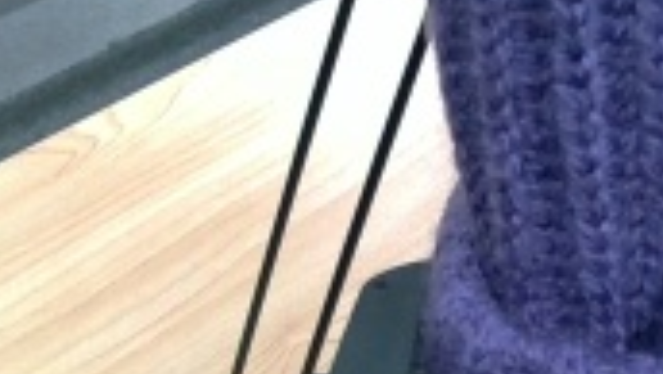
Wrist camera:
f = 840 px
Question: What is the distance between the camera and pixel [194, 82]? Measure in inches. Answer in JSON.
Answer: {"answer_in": 17.6}

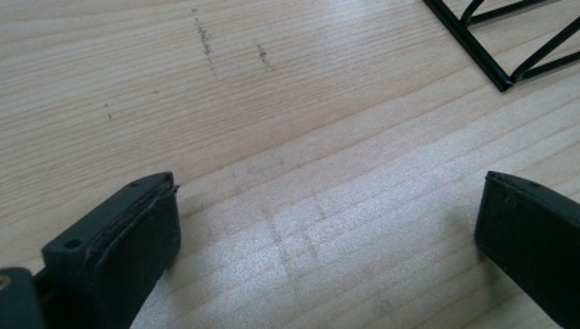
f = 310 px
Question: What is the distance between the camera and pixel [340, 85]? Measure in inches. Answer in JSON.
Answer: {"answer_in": 4.9}

